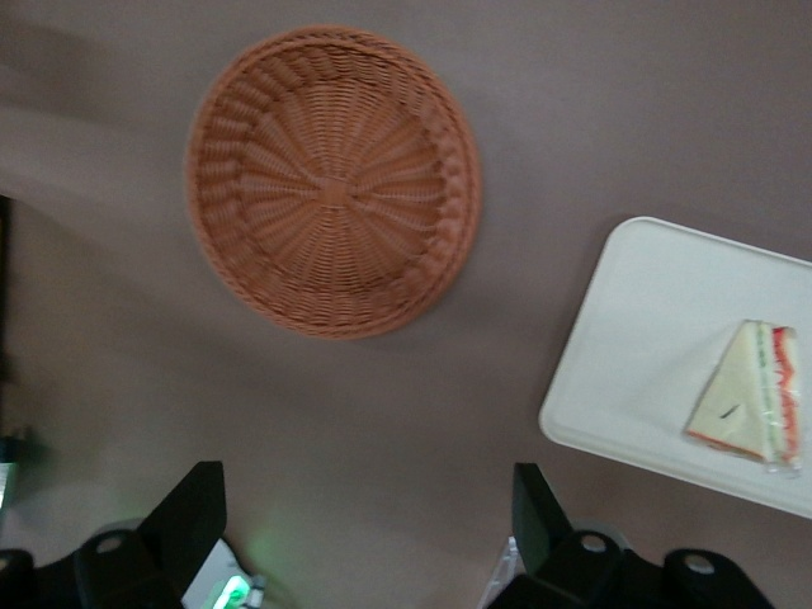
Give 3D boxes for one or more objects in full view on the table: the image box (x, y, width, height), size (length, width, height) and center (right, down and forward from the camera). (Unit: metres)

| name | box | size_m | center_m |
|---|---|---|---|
| brown wicker basket | [187, 27, 294, 312] | [0.281, 0.279, 0.060] | [-0.071, -0.111, 0.497] |

